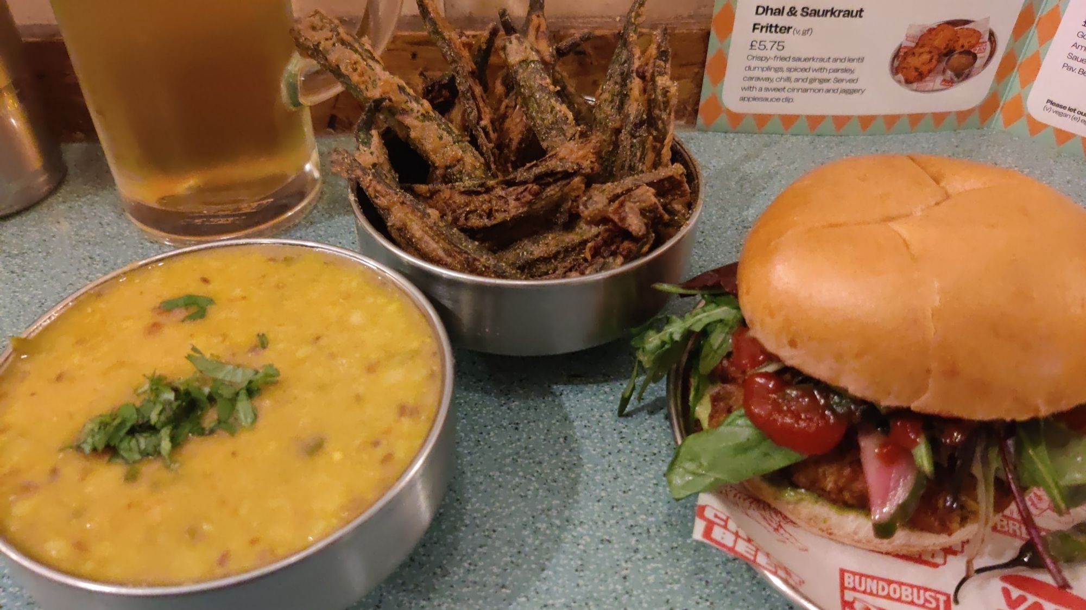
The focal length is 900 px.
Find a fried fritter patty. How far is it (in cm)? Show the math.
Location: (852, 490)
Edges: (789, 466), (1004, 508)
Size in pixels = √((1004 − 789)² + (508 − 466)²) = 219 px
Real size ≈ 6.5 cm
Distance from the camera = focal length × real size ÷ size in pixels = 900 × 6.5 ÷ 219 = 26.7 cm
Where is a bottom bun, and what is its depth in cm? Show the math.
Location: (849, 522)
Edges: (743, 485), (966, 539)
Size in pixels = √((966 − 743)² + (539 − 485)²) = 229 px
Real size ≈ 6.8 cm
Distance from the camera = focal length × real size ÷ size in pixels = 900 × 6.8 ÷ 229 = 26.7 cm
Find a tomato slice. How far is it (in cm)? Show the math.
Location: (791, 414)
Edges: (743, 385), (839, 442)
Size in pixels = √((839 − 743)² + (442 − 385)²) = 112 px
Real size ≈ 3.2 cm
Distance from the camera = focal length × real size ÷ size in pixels = 900 × 3.2 ÷ 112 = 25.7 cm
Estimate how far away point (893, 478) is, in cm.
25.5
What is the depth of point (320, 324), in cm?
28.0
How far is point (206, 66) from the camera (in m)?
0.331
